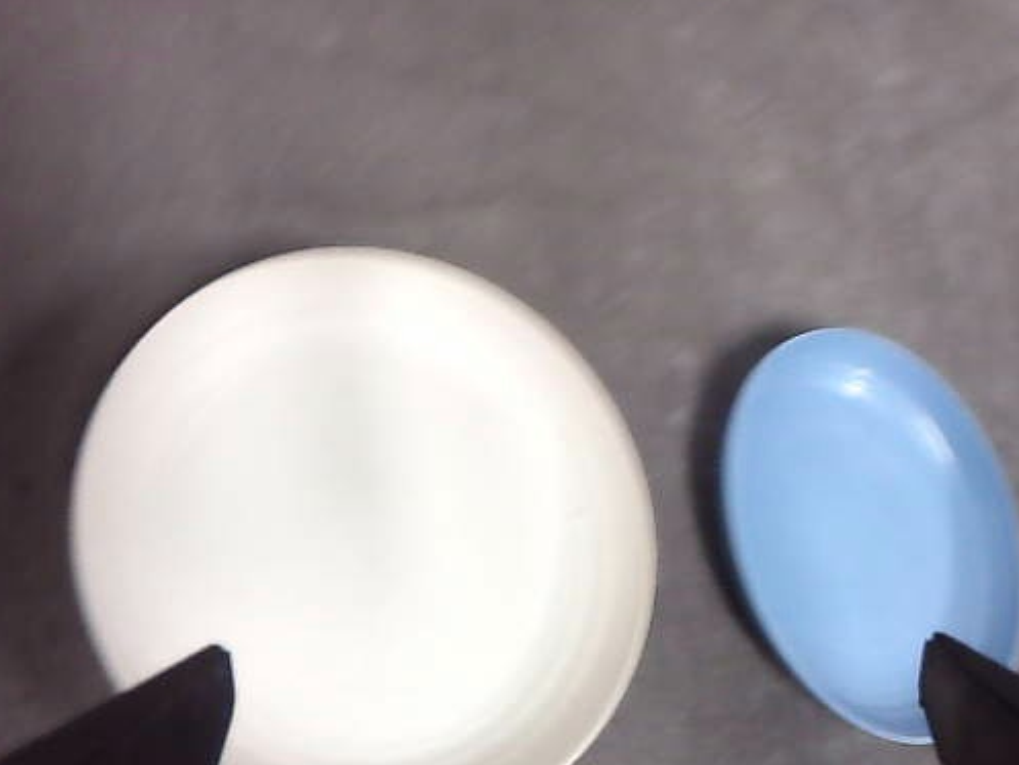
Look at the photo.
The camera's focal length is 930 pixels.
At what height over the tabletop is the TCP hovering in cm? About 21.4cm.
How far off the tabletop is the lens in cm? About 32.1cm.
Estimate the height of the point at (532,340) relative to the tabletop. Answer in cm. About 1.7cm.
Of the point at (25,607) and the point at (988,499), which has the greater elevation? The point at (988,499).
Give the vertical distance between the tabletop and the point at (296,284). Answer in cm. About 2.0cm.
